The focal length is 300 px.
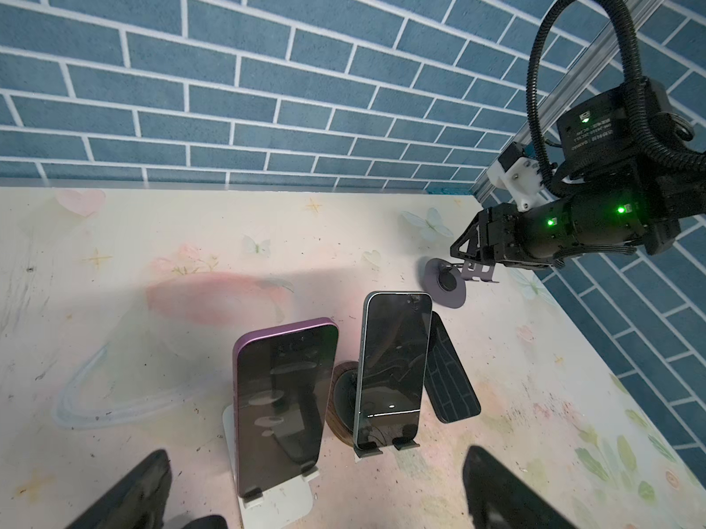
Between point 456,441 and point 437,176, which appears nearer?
point 456,441

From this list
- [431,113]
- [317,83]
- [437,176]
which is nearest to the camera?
[317,83]

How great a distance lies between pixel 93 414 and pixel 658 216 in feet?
1.654

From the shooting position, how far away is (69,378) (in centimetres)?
24.2

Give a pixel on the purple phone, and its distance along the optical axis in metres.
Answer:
[285, 397], 0.193 metres

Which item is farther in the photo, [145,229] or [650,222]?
[145,229]

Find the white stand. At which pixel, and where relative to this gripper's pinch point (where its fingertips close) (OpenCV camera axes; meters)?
(278,499), offset (-0.057, 0.147, 0.165)

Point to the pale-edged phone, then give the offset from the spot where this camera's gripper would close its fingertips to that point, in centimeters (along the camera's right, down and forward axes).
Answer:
(395, 366), offset (5.0, 3.6, 19.2)

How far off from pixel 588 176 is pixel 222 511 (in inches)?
16.96

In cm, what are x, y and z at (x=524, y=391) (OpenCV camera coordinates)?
(25.4, 18.1, 47.3)

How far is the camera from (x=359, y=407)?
0.272 meters

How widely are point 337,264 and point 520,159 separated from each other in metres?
0.264

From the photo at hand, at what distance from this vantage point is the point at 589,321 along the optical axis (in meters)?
0.661

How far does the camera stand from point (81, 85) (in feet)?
1.034

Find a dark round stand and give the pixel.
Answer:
(340, 393)

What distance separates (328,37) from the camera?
0.394 meters

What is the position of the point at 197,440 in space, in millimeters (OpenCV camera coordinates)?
(-148, 157, 257)

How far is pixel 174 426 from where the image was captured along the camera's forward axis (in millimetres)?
256

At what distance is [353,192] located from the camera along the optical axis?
0.584 m

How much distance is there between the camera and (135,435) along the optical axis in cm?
23.9

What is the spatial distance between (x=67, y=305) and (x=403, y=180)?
595mm
